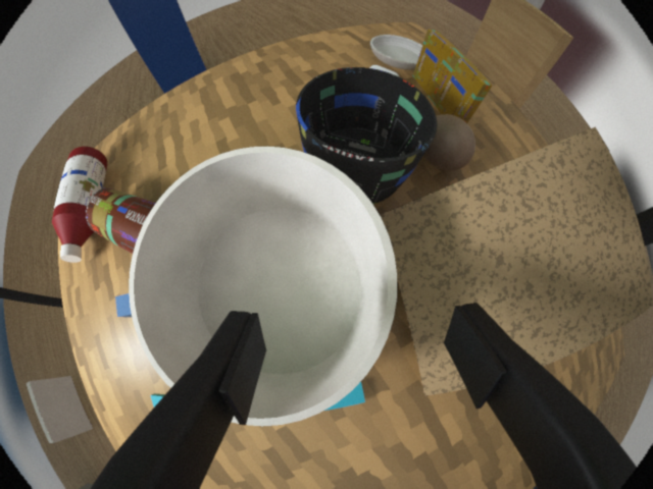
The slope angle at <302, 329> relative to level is 0°.
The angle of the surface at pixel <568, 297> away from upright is 57°.
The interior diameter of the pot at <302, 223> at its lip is 0.143 m.
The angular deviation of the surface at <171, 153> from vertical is 90°.
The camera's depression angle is 75°.
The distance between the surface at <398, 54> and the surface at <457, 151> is 0.235 m.
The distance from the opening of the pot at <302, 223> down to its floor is 0.080 m.
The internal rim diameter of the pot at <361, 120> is 0.098 m.
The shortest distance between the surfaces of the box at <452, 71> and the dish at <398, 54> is 0.007 m.
